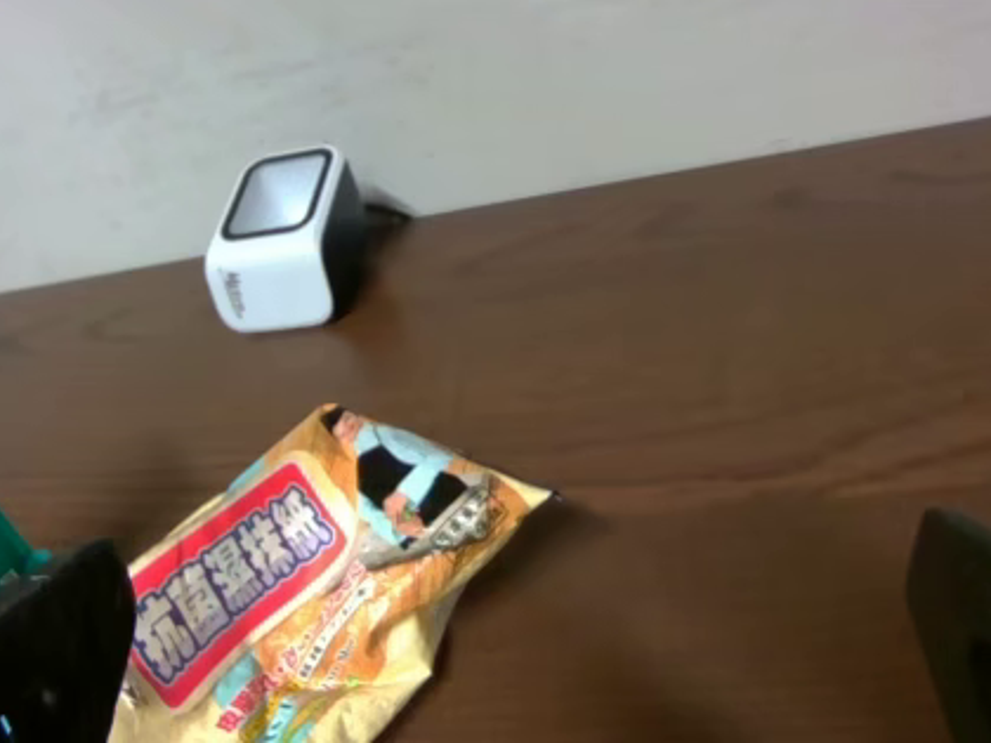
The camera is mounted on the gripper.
- Does `assert z(the white barcode scanner) <= z(the yellow wipes packet near (x=298, y=586))` pass, with z the distance along the camera's optical axis?
- no
- Which side should I shove the white barcode scanner from, left or right, so it slides out of the frame across the more distant side edge?
- left
- Scanning the camera image from right to left, does the yellow wipes packet near (x=298, y=586) show up later than the gripper?
- yes
- Is the sign of range_to(the white barcode scanner) minus range_to(the yellow wipes packet near (x=298, y=586)) negative or positive?
- positive
- To hold on to the white barcode scanner for as long as possible while panning, which way should the camera go, right or left?
- left
- If pixels are streamed from the bottom row upward, does the yellow wipes packet near (x=298, y=586) arrive after the white barcode scanner?
- no
